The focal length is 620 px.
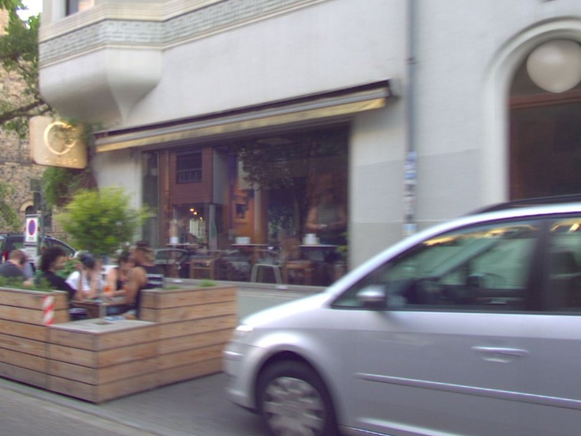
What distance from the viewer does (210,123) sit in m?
9.60

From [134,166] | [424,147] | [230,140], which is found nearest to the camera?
[424,147]

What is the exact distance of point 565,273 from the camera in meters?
3.28

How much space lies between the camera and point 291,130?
9.60 m

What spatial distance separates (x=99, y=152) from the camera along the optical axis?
1156cm

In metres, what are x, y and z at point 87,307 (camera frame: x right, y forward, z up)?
(-2.25, 6.67, -0.96)

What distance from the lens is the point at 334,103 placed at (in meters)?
8.35

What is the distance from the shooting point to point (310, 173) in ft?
54.7

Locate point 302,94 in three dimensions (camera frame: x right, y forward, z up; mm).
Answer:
(153, 8664, 1648)

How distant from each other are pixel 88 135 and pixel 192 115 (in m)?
2.73

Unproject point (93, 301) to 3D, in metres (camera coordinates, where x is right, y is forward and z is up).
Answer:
(-2.15, 6.58, -0.89)

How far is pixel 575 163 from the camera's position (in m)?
11.4

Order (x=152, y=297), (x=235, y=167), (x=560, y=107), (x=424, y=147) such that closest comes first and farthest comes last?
1. (x=152, y=297)
2. (x=560, y=107)
3. (x=424, y=147)
4. (x=235, y=167)

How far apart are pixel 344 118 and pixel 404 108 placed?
0.89 m

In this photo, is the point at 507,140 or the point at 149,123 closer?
the point at 507,140

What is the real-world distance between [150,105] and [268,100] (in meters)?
2.84

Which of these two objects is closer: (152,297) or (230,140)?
(152,297)

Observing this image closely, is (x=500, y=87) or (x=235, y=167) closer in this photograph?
(x=500, y=87)

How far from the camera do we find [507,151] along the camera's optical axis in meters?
7.60

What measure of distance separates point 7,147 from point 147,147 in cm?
3313

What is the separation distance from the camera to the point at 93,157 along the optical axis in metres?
11.7

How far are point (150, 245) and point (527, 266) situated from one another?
3968 mm

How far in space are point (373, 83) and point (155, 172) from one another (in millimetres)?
4604
